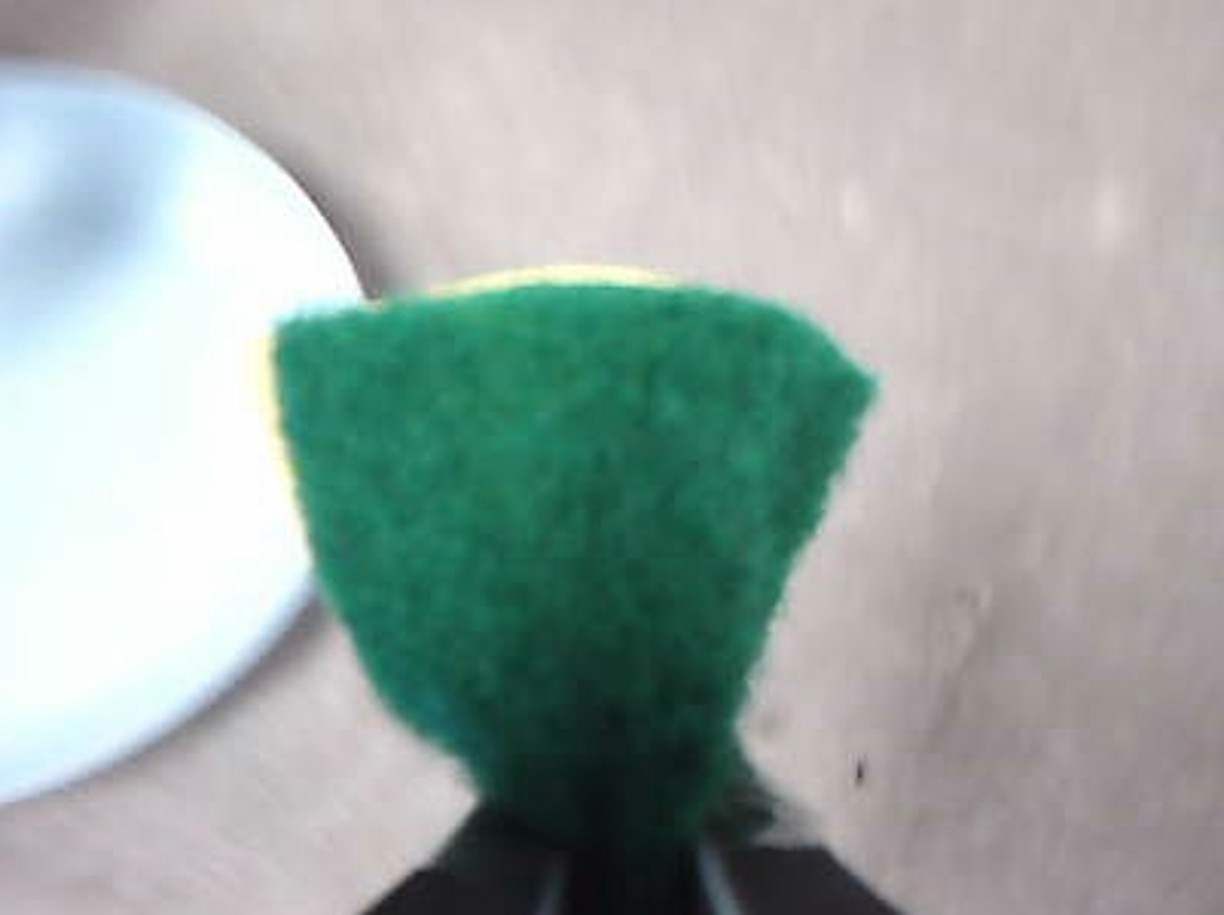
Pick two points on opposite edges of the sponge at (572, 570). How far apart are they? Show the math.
True size ≈ 4.5 cm
Edges: (572, 285), (572, 843)
Apparent size = 843 - 285 = 558 px
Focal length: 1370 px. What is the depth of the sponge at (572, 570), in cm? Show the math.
Depth = focal length · true size / apparent size = 1370 · 4.5 / 558 = 11.0 cm
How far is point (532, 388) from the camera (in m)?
0.110
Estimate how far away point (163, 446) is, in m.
0.348
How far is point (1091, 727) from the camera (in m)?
0.335
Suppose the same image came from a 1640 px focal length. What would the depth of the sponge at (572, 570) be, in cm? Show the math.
Depth = focal length · true size / apparent size = 1640 · 4.5 / 558 = 13.2 cm
